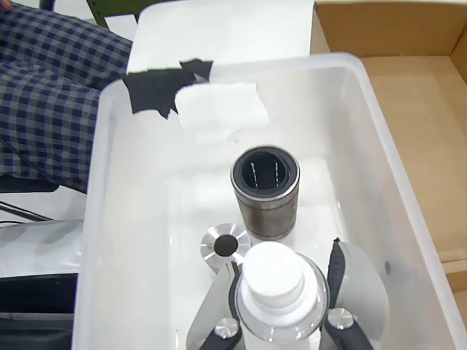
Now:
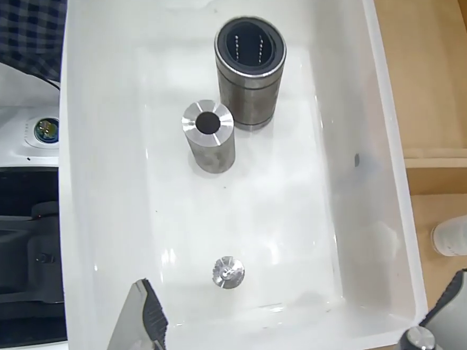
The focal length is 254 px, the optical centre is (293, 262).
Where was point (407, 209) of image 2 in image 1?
[461, 335]
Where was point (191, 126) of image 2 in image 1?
[210, 250]
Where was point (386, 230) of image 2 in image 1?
out of view
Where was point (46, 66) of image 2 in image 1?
hidden
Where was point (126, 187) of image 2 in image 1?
[147, 309]
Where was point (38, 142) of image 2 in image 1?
hidden
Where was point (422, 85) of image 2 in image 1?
[447, 173]
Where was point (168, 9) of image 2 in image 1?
[194, 144]
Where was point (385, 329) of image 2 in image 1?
out of view
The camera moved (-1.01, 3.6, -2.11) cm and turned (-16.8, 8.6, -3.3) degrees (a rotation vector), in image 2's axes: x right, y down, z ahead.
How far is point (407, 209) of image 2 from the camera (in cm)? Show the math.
In image 1: (461, 335)
Lens distortion: too large to triangulate
Estimated depth ≈ 15.9 cm
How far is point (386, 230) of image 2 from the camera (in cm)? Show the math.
In image 1: out of view, so can't triangulate
Estimated depth ≈ 17.5 cm
